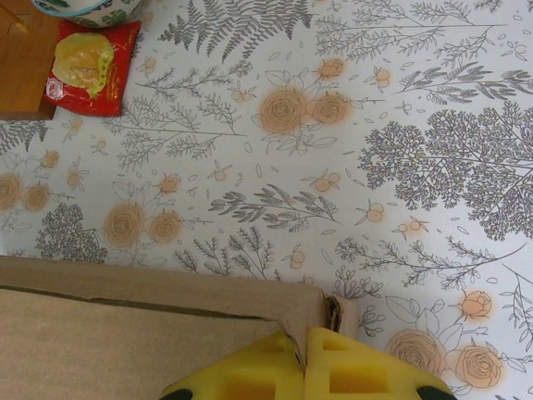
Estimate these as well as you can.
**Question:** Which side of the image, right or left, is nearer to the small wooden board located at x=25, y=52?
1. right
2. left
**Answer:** 2

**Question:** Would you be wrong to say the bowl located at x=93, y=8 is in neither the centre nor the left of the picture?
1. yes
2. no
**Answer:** 1

